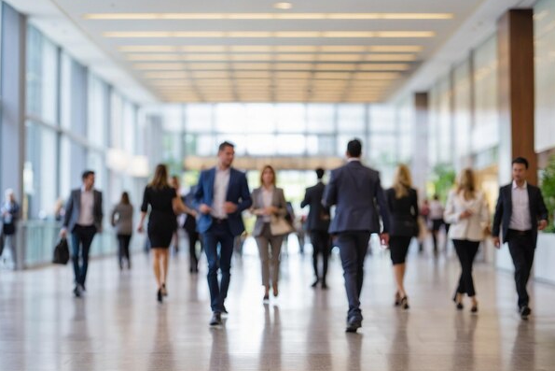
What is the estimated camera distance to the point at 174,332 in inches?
308

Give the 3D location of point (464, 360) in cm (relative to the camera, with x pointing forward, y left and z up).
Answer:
(630, -142, -133)

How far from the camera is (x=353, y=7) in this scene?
621 inches

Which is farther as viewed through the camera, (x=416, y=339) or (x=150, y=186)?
(x=150, y=186)

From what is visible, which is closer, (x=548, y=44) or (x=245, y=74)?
(x=548, y=44)

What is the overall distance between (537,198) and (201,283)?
20.5 feet

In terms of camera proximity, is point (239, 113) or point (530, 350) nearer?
point (530, 350)

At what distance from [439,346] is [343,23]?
37.0 feet

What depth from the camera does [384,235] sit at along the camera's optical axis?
8.11 m

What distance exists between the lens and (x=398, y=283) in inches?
396

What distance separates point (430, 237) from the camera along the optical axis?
2861 centimetres

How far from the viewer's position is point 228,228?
28.2ft

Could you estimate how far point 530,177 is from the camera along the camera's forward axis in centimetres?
1650

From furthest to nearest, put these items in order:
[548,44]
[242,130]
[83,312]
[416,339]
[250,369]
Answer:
1. [242,130]
2. [548,44]
3. [83,312]
4. [416,339]
5. [250,369]

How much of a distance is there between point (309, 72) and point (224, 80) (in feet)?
8.85

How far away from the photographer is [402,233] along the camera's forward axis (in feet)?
32.3

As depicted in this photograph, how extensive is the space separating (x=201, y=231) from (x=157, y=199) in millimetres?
2214

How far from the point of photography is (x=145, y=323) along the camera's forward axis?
334 inches

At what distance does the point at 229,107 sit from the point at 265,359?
98.2ft

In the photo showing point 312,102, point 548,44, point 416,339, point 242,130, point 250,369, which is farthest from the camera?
point 242,130

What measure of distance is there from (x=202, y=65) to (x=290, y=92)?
5386 mm

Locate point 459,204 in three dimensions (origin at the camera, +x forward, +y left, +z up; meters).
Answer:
(9.89, -2.17, -0.22)

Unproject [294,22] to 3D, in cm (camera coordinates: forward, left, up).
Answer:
(1713, -35, 336)
